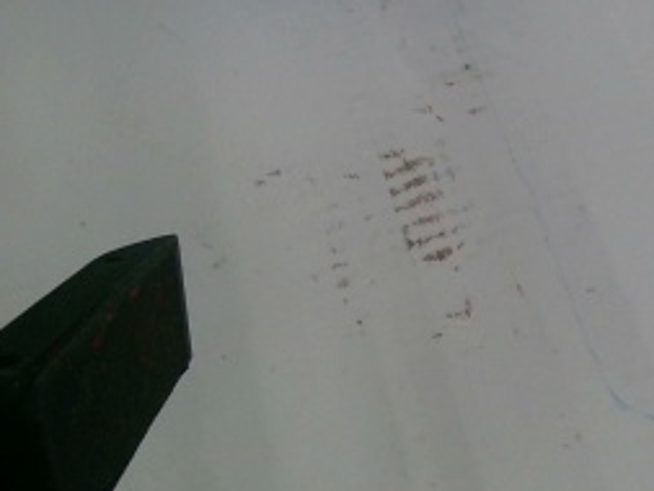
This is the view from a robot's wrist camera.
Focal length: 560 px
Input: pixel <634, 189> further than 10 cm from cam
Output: yes
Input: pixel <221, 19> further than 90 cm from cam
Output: no
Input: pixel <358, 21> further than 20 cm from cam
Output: yes
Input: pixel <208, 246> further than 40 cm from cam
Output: no
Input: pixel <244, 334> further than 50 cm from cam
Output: no
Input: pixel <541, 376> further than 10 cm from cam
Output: yes
